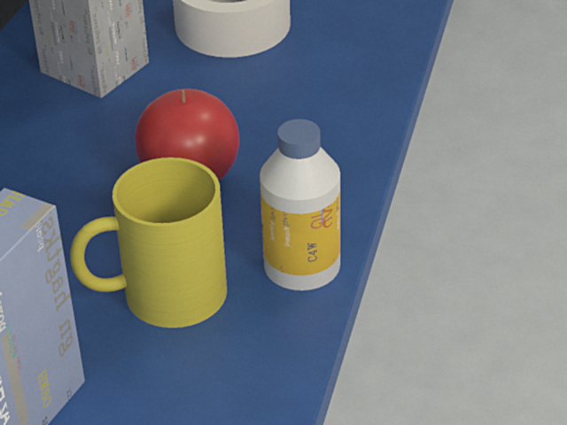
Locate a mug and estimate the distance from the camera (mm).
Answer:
(163, 255), 1026 mm

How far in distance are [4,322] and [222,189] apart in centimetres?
31.6

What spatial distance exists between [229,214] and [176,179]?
0.337 ft

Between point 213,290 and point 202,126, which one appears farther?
point 202,126

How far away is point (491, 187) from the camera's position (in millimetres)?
2493

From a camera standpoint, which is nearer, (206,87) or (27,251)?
(27,251)

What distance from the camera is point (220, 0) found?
1.40 meters

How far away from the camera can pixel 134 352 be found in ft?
3.46

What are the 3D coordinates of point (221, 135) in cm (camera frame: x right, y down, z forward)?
(-4.9, -6.0, 115.0)

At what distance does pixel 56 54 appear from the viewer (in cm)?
129.5

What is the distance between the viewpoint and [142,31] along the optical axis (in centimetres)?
130.6

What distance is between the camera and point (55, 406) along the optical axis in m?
1.01

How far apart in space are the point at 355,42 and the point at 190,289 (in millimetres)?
389

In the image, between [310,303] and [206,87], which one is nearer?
[310,303]

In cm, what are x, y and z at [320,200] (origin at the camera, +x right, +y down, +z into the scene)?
(2.6, -0.9, 104.7)

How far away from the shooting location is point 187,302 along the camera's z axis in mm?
1059

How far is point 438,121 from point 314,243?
159.8 cm

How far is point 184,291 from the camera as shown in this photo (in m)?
1.05
